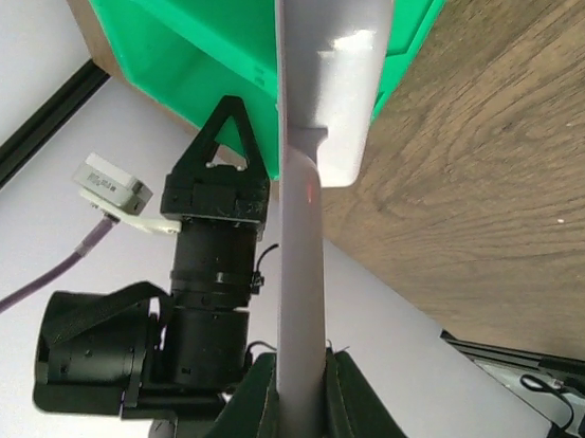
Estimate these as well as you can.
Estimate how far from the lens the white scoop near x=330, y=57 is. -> Approx. 9.4 cm
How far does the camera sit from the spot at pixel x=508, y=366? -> Approx. 61.9 cm
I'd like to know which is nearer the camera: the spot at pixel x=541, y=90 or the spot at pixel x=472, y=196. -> The spot at pixel x=541, y=90
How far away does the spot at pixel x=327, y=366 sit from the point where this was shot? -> Approx. 8.1 cm
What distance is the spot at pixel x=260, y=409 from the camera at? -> Approx. 6.4 cm
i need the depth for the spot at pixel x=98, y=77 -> Approx. 65.4 cm
